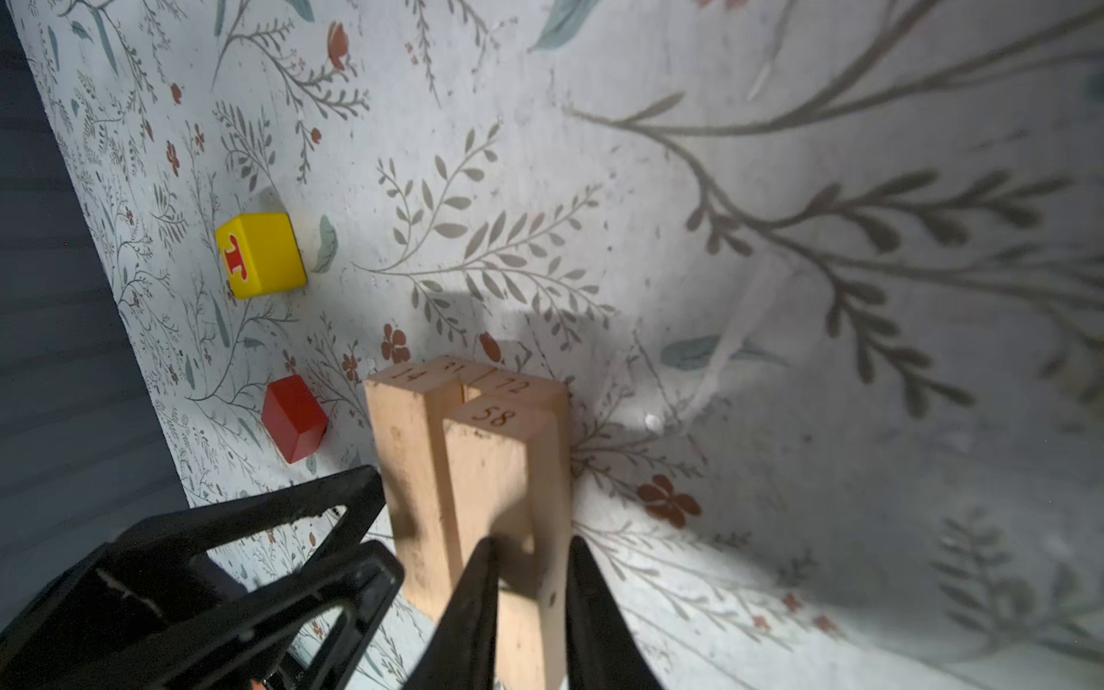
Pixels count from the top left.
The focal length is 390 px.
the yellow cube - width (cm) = 2.9
